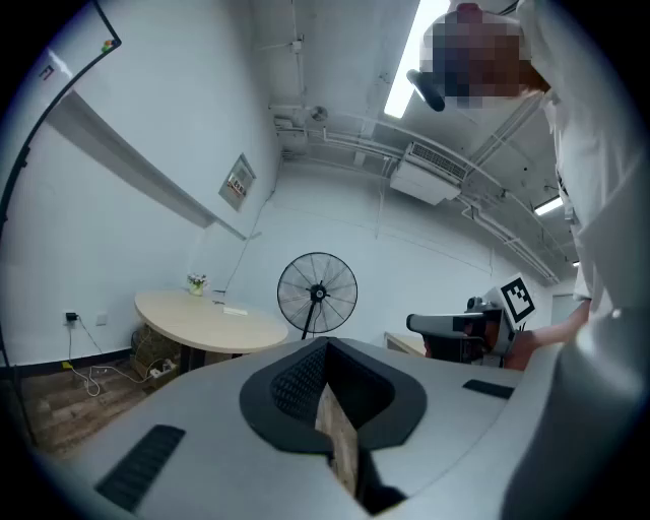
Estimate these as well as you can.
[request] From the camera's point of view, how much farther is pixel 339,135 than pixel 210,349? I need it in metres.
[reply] Around 1.38 metres
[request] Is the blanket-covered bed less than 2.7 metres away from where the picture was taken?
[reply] No blanket-covered bed in view
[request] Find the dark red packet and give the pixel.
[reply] Not in view
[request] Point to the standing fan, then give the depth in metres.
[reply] 317,294, 1.54 metres
